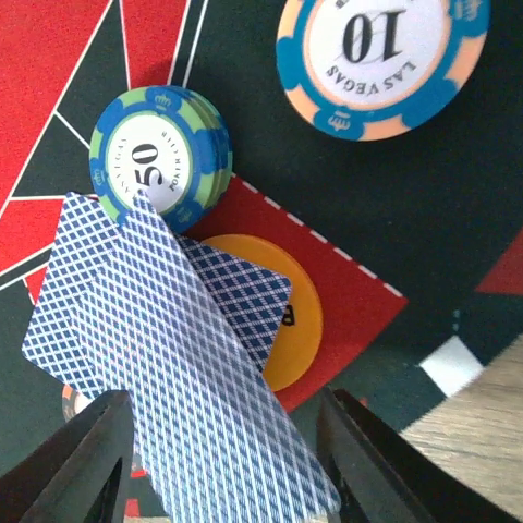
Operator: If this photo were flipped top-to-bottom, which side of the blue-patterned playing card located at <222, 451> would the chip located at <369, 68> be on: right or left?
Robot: Right
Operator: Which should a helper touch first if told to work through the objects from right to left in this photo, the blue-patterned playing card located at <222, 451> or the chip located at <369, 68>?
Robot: The chip
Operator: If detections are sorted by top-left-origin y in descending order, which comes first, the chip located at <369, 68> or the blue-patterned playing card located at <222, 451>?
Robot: The blue-patterned playing card
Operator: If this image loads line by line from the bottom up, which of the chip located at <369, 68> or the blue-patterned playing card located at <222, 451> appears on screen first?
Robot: The blue-patterned playing card
